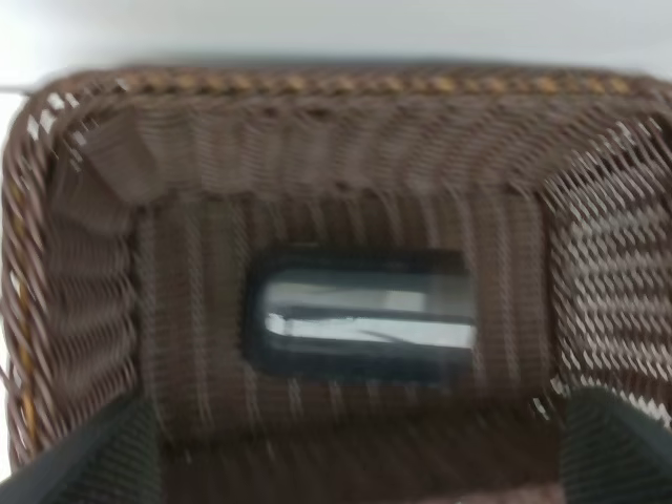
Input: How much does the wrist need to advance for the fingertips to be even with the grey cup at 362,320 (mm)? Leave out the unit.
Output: 161
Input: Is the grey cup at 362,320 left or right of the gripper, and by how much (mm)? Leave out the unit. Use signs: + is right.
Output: +7
